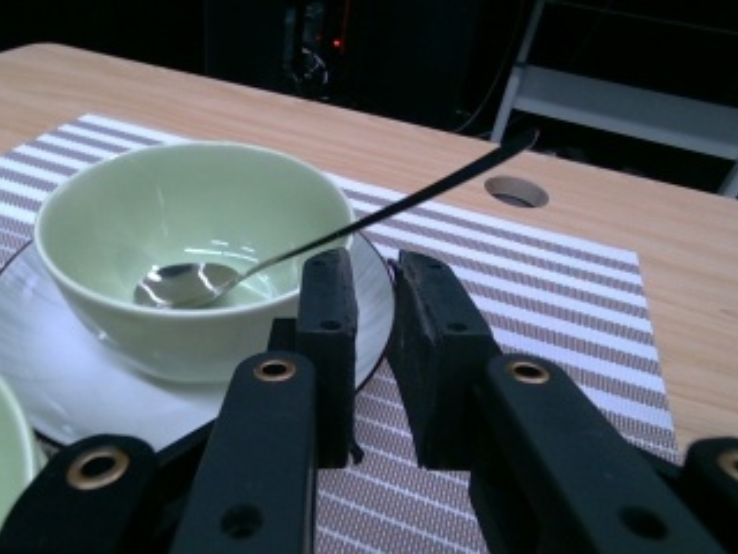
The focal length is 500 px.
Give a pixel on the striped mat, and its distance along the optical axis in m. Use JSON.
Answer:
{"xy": [559, 287], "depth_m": 0.311}

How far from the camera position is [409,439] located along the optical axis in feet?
0.698

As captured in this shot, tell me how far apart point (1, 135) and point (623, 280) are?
1.522ft

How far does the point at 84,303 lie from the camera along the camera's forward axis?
15.5cm

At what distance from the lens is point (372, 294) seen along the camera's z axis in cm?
24.4

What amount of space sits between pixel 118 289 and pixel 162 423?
66mm

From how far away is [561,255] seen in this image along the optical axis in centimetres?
33.8

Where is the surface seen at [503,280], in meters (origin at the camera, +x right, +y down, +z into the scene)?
(0.080, 0.002, 0.309)

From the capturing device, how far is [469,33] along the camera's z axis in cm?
145.8

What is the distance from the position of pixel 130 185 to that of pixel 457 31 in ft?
4.871

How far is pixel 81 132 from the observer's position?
38.9 cm

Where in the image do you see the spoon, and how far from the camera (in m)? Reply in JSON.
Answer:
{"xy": [351, 231], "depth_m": 0.194}

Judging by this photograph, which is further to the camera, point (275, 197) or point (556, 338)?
point (556, 338)

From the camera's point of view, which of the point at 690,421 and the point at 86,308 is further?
the point at 690,421

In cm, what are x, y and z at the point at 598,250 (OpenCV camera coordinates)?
(15.4, -1.8, 34.9)

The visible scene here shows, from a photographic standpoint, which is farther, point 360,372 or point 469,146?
point 469,146

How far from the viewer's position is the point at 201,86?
0.496 meters

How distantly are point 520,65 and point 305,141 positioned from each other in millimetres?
1438

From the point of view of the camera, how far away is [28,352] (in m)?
0.200
